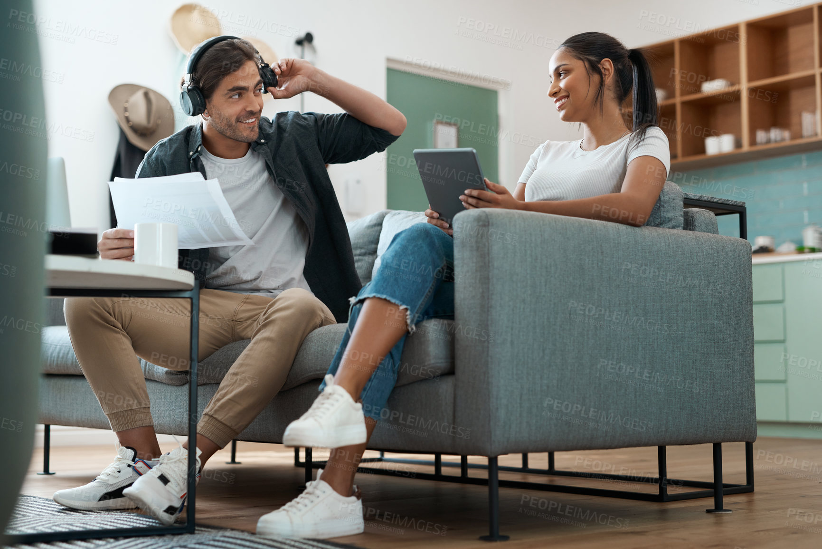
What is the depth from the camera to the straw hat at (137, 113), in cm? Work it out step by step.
Edge pixels: (117, 85), (152, 146)
True size across the line of sight ≈ 31.9 cm
Size in the image = √((152 − 117)² + (146 − 85)²) = 70 px
Focal length ≈ 800 px
Distance = focal length × true size / size in the image = 800 × 31.9 / 70 = 364.6 cm
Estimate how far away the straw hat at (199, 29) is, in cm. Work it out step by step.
Edge pixels: (173, 38), (214, 13)
True size across the line of sight ≈ 22.6 cm
Size in the image = √((214 − 173)² + (38 − 13)²) = 48 px
Distance = focal length × true size / size in the image = 800 × 22.6 / 48 = 376.7 cm
